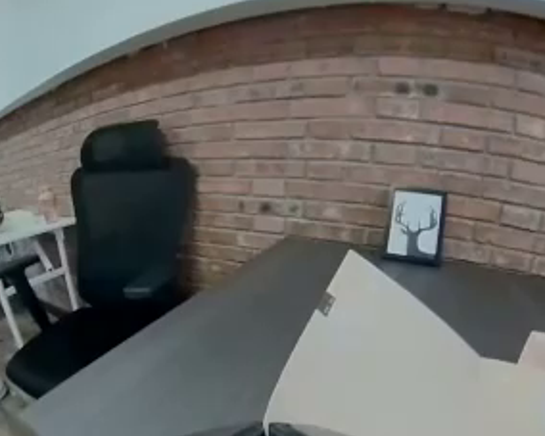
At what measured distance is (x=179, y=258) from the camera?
37.27 inches

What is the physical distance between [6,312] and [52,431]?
1.202 meters

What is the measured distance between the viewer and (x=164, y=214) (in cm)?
96.3

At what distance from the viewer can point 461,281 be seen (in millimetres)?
583

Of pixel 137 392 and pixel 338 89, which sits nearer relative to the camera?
pixel 137 392

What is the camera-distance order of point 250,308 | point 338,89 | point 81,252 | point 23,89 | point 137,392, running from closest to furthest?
point 137,392
point 250,308
point 338,89
point 81,252
point 23,89

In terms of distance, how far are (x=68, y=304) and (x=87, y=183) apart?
967 mm

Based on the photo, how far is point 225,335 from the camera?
14.42 inches

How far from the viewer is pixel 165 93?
100.7 cm

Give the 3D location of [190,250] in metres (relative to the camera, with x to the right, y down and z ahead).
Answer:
(-0.312, 0.119, 1.076)

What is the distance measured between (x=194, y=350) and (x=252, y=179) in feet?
2.195

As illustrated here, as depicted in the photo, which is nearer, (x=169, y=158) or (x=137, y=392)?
(x=137, y=392)

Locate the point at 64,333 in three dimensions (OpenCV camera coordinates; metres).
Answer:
(-0.693, 0.350, 0.767)

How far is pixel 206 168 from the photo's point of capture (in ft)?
3.256

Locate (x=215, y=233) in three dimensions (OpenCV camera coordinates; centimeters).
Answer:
(-20.0, 5.1, 101.7)

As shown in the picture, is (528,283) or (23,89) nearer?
(528,283)

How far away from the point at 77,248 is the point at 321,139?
0.951 m

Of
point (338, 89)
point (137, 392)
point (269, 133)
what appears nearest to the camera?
point (137, 392)

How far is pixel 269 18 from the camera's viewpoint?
82.7 centimetres

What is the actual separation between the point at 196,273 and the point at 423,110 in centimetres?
92.1

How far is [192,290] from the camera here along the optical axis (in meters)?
1.104

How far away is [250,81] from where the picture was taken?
0.884 meters

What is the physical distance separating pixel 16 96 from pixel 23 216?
63.9 centimetres
